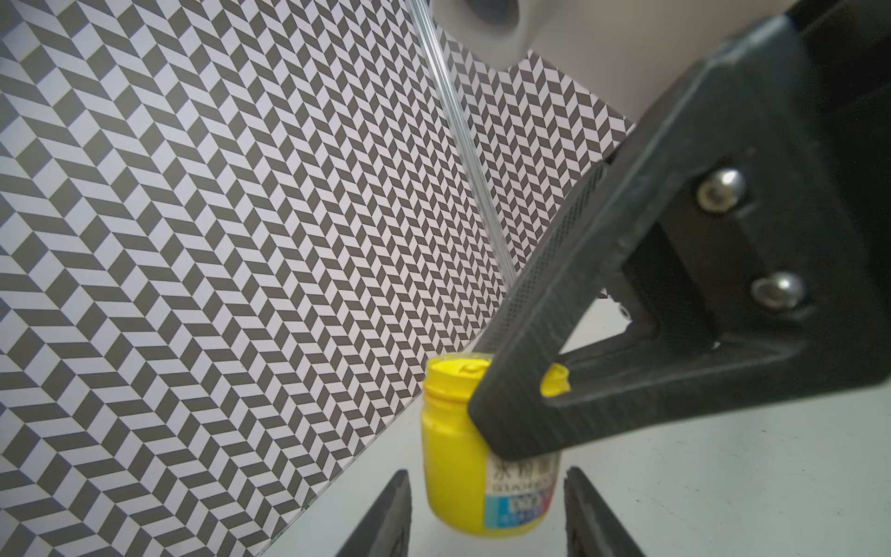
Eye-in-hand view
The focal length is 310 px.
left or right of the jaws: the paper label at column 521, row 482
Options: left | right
right
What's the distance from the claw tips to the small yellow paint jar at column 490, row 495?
2.4cm
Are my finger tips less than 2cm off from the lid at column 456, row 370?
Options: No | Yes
No
